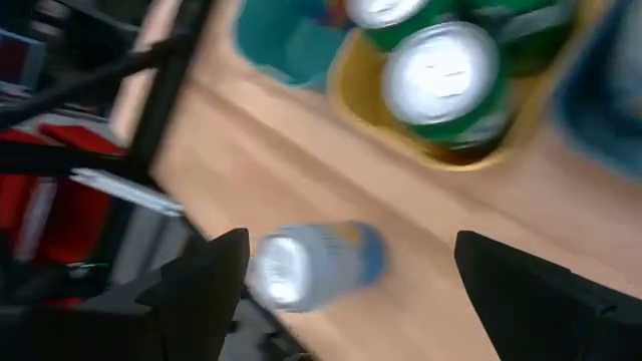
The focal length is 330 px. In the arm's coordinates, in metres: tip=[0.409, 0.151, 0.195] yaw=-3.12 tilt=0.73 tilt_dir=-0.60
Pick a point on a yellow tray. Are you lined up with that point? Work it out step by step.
Yellow tray: at (357, 65)
Spot straight below the gripper: (473, 213)
Offset right in the picture ≈ -0.076 m
Offset up in the picture ≈ 0.121 m
Picture right, in the arm's axes = (cos(yaw), sin(yaw)) = (cos(-3.12), sin(-3.12)) = (-1.000, -0.022)
Picture up, in the arm's axes = (-sin(yaw), cos(yaw)) = (0.022, -1.000)
Move = offset right × picture right + offset up × picture up = -0.076 × (-1.000, -0.022) + 0.121 × (0.022, -1.000) = (0.079, -0.119) m
New position = tip + move = (0.409, 0.151) + (0.079, -0.119) = (0.488, 0.032) m
Length of the move = √(0.079² + (-0.119)²) = 0.143 m
Lined up (within 0.02 m)? 0.143 ≥ 0.02, so no
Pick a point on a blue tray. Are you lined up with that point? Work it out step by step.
Blue tray: at (598, 128)
Spot straight below the gripper: (473, 213)
Offset right in the picture ≈ 0.080 m
Offset up in the picture ≈ 0.060 m
Picture right, in the arm's axes = (cos(yaw), sin(yaw)) = (cos(-3.12), sin(-3.12)) = (-1.000, -0.022)
Picture up, in the arm's axes = (-sin(yaw), cos(yaw)) = (0.022, -1.000)
Move = offset right × picture right + offset up × picture up = 0.080 × (-1.000, -0.022) + 0.060 × (0.022, -1.000) = (-0.079, -0.062) m
New position = tip + move = (0.409, 0.151) + (-0.079, -0.062) = (0.330, 0.089) m
Length of the move = √((-0.079)² + (-0.062)²) = 0.100 m
Lined up (within 0.02 m)? 0.100 ≥ 0.02, so no
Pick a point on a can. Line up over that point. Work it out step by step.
Can: at (317, 261)
Spot straight below the gripper: (473, 213)
Offset right in the picture ≈ -0.076 m
Offset up in the picture ≈ -0.030 m
Picture right, in the arm's axes = (cos(yaw), sin(yaw)) = (cos(-3.12), sin(-3.12)) = (-1.000, -0.022)
Picture up, in the arm's axes = (-sin(yaw), cos(yaw)) = (0.022, -1.000)
Move = offset right × picture right + offset up × picture up = -0.076 × (-1.000, -0.022) + (-0.030) × (0.022, -1.000) = (0.075, 0.032) m
New position = tip + move = (0.409, 0.151) + (0.075, 0.032) = (0.484, 0.183) m
Length of the move = √(0.075² + 0.032²) = 0.082 m
Lined up before moving (within 0.02 m)? 0.082 ≥ 0.02, so no
